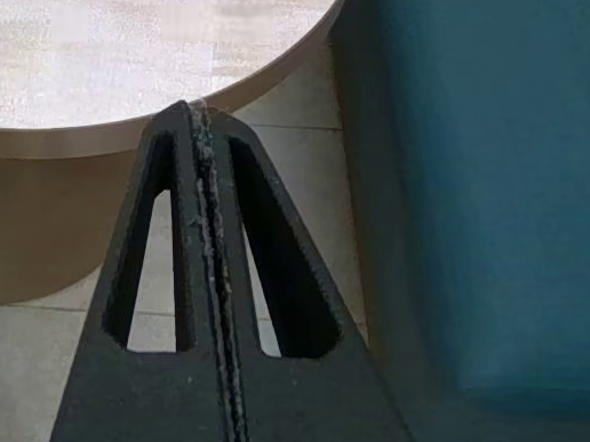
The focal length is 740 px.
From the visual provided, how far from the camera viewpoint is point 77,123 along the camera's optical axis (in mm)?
270

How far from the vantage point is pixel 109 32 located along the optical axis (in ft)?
0.952

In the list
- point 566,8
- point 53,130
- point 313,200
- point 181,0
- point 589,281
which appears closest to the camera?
point 53,130

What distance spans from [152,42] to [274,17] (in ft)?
0.174

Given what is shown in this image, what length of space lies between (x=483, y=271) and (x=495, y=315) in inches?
1.49

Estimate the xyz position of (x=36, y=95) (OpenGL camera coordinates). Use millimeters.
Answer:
(-100, 49, -272)

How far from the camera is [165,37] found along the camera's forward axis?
0.293 meters

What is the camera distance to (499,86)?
740 mm

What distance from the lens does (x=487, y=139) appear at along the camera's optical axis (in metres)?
0.712

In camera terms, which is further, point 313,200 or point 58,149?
point 313,200

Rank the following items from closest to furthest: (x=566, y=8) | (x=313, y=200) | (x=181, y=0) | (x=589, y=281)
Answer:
1. (x=181, y=0)
2. (x=589, y=281)
3. (x=566, y=8)
4. (x=313, y=200)

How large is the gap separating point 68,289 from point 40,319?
5.4 cm

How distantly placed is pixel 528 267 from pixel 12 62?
0.496 meters

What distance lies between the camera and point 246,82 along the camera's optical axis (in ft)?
0.973

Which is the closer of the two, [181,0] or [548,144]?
[181,0]

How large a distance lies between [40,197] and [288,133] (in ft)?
1.263

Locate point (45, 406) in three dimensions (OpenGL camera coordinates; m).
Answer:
(-0.312, -0.234, -0.898)

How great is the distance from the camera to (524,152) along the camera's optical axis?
0.710 meters

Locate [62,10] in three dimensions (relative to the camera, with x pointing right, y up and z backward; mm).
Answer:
(-97, 88, -291)

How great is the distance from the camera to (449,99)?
0.731 m

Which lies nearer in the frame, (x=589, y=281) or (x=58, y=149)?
(x=58, y=149)

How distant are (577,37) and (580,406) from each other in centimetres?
35.0

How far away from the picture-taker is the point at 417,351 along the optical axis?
728mm
